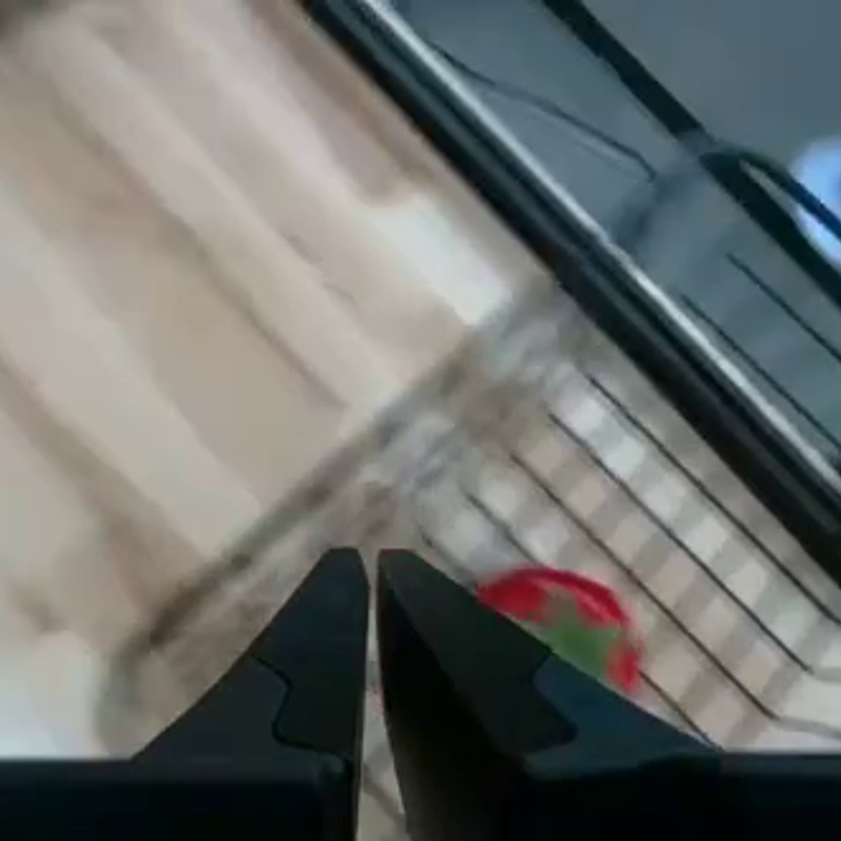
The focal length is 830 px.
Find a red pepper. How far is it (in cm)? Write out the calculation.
Location: (565, 618)
Edge pixels: (511, 571), (642, 662)
Apparent size = √((642 − 511)² + (662 − 571)²) = 160 px
Physical size ≈ 5.4 cm
Distance = focal length × physical size ÷ apparent size = 830 × 5.4 ÷ 160 = 28.0 cm
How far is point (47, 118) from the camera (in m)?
0.39
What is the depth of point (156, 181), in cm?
38.5
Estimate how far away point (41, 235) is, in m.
0.37
